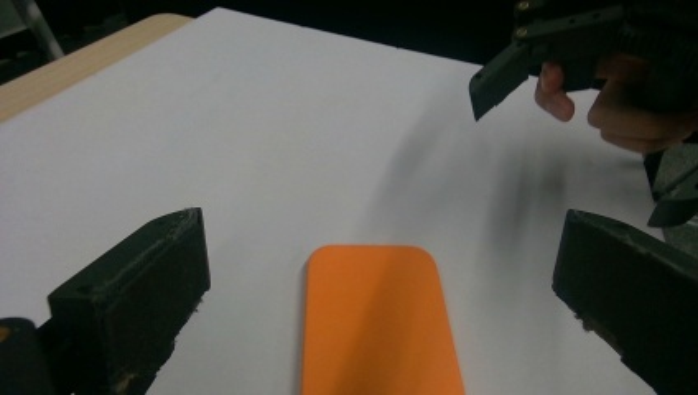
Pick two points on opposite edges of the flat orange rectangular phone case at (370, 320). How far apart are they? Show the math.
Actual size ≈ 7.5 cm
Endpoints: (303, 320), (448, 320)
Size in pixels = 448 - 303 = 145 px
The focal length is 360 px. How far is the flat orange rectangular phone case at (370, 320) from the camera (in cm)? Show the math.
Depth = focal length * actual size / size in pixels = 360 * 7.5 / 145 = 18.6 cm
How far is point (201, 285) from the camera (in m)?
0.08
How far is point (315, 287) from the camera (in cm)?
19.3
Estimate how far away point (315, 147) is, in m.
0.29
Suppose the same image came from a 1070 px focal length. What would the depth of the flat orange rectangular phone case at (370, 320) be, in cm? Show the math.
Depth = focal length * actual size / size in pixels = 1070 * 7.5 / 145 = 55.3 cm
